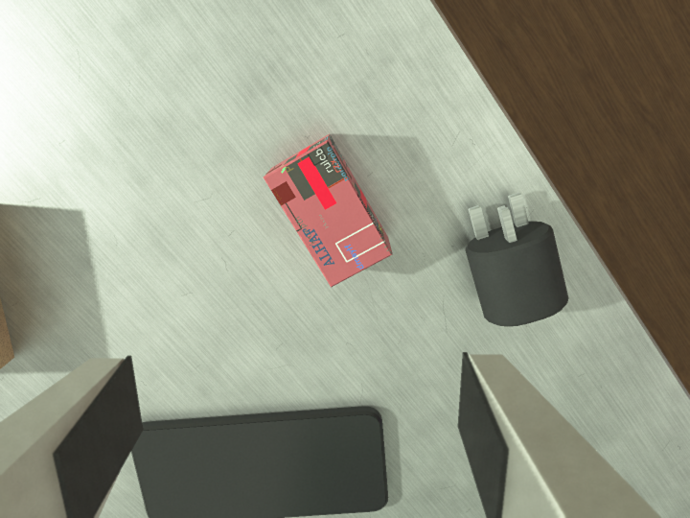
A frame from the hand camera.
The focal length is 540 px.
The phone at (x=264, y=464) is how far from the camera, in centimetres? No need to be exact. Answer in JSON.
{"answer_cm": 35}
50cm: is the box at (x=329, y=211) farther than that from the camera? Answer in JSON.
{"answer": false}
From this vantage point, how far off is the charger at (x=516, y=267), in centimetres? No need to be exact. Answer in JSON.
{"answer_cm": 27}
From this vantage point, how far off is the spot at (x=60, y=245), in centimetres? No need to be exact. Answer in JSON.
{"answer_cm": 31}
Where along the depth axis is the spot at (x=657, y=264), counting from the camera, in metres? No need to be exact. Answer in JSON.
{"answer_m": 1.20}
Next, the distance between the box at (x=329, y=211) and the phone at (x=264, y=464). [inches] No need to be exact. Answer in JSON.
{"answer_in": 7}
